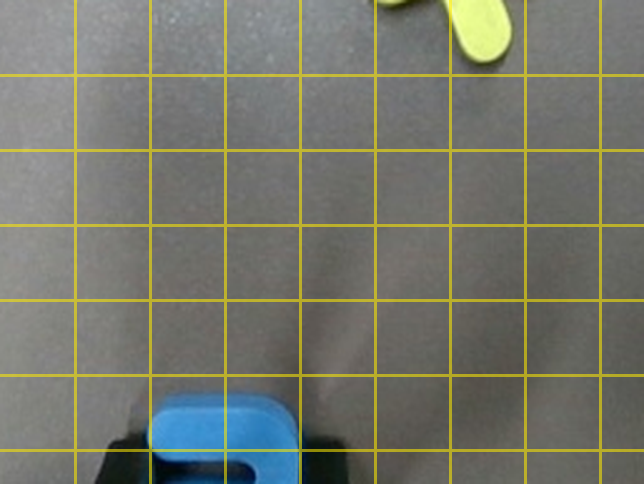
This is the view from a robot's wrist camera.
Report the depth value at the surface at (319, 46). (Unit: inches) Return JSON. {"estimate_in": 5.9}
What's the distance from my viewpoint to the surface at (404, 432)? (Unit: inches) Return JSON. {"estimate_in": 6.2}
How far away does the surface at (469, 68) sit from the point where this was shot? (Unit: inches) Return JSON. {"estimate_in": 5.9}
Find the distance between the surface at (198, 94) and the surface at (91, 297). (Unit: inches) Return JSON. {"estimate_in": 1.4}
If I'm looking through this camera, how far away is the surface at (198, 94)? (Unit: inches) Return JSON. {"estimate_in": 5.9}
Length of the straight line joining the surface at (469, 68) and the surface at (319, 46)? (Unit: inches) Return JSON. {"estimate_in": 0.9}
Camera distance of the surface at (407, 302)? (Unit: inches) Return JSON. {"estimate_in": 6.1}
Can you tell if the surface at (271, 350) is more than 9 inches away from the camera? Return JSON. {"estimate": false}
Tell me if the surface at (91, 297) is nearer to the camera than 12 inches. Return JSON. {"estimate": true}
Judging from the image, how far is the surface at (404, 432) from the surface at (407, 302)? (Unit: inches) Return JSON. {"estimate_in": 0.8}
